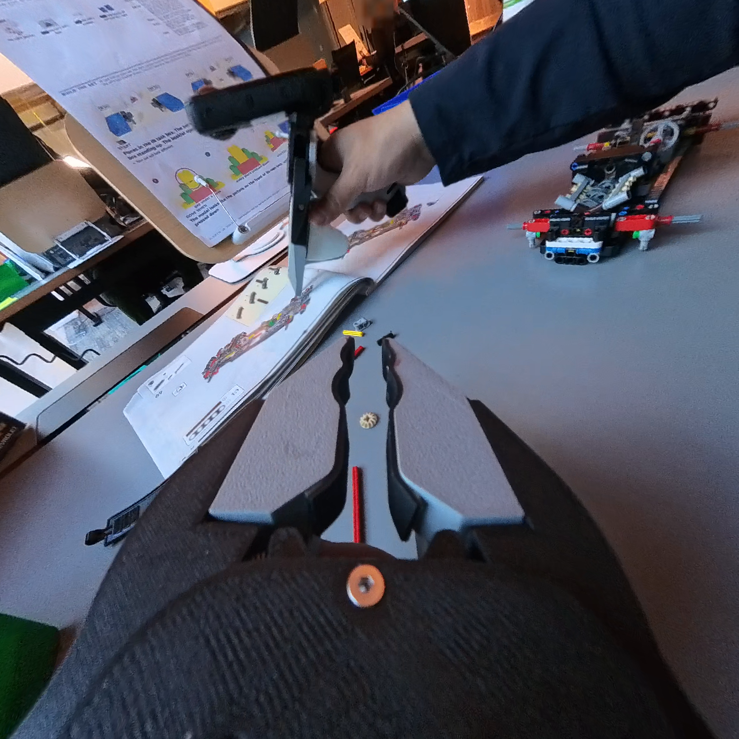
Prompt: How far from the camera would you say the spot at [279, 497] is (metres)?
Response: 0.067 metres

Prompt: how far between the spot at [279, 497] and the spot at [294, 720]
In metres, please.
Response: 0.034 metres

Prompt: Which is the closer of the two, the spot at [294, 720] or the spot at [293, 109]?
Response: the spot at [294, 720]

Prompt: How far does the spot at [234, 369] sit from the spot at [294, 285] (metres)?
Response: 0.111 metres

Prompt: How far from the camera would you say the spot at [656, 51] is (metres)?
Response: 0.218 metres

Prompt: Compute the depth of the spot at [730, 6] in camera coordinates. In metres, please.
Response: 0.196 metres

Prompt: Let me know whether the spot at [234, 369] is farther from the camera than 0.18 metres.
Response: yes

